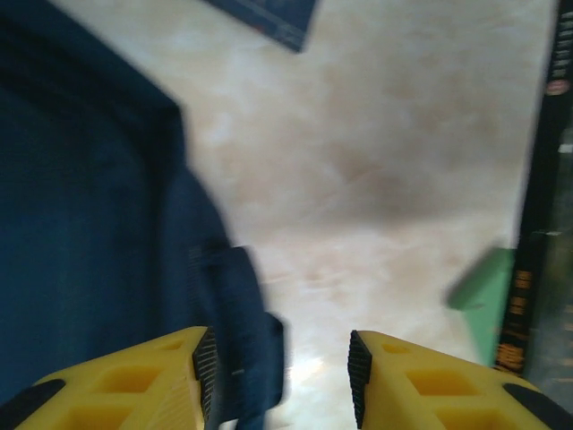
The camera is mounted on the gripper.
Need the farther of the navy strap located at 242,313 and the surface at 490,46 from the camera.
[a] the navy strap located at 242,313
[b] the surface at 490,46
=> b
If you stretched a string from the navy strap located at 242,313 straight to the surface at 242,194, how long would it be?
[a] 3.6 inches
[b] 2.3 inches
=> a
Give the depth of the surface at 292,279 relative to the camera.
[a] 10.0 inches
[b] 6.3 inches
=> a
